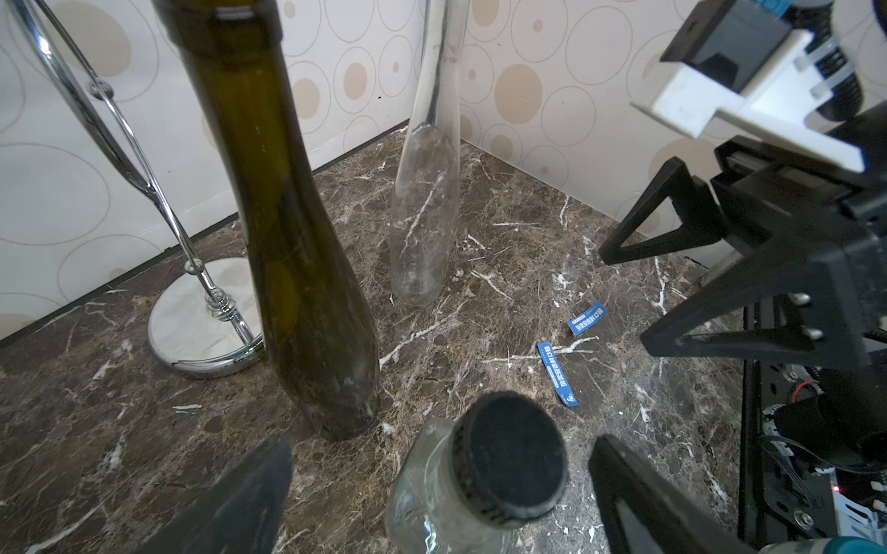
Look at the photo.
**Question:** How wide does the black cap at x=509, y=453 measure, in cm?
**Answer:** 2.8 cm

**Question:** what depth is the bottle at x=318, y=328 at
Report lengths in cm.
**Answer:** 17.0 cm

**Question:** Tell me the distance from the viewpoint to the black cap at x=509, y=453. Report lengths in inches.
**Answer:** 3.0 in

